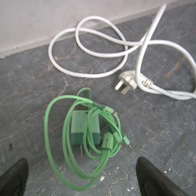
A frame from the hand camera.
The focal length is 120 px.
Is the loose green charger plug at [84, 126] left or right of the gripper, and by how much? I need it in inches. right: 0.2in
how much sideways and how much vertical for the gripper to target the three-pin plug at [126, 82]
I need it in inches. right: 3.0in and up: 0.9in
